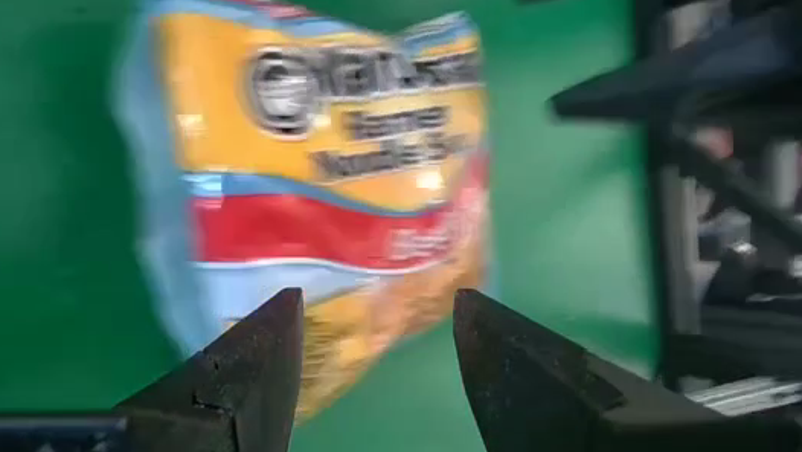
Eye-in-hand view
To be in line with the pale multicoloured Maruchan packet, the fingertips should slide 18 mm to the left.
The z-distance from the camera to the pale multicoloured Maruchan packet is 117 mm.
